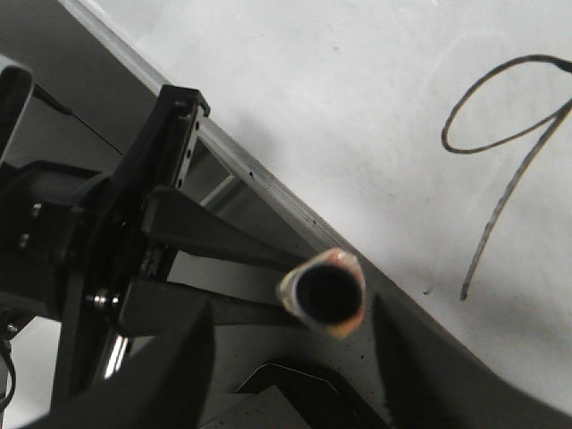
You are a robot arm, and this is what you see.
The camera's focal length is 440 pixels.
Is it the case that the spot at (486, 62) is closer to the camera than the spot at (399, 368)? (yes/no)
No
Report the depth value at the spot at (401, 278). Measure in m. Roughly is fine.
0.24
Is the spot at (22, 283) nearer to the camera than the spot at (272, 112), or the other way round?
spot at (22, 283)
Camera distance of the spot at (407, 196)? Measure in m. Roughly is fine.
0.22
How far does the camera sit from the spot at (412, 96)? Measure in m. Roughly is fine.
0.20
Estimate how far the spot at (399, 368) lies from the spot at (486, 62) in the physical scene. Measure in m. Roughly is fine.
0.14
